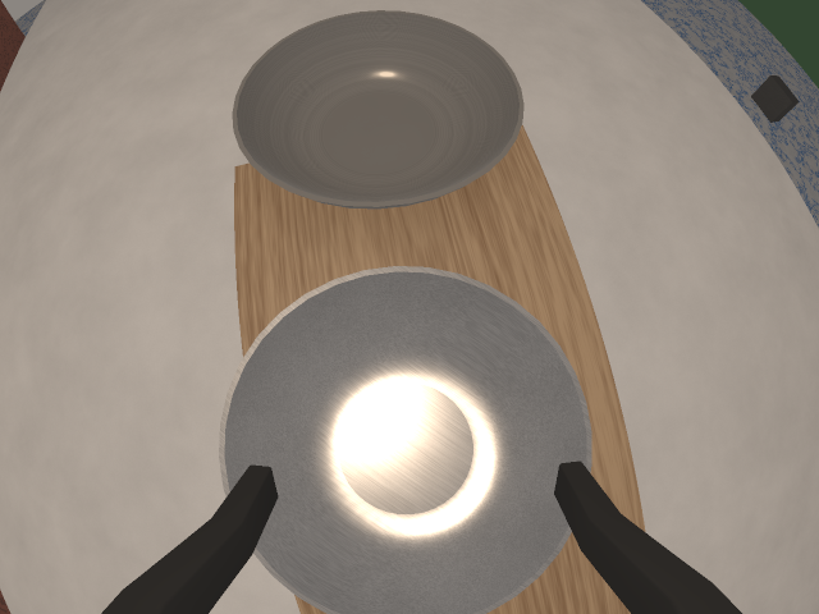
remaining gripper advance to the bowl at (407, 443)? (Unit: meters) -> Roughly 0.080 m ahead of the tips.
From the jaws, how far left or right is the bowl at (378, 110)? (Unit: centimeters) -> Roughly 2.7 cm left for the bowl at (378, 110).
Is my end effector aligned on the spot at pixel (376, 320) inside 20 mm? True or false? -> False
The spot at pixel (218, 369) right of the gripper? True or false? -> False
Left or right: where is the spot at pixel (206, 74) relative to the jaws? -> Left!
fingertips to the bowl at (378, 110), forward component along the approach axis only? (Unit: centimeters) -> About 18.8 cm.
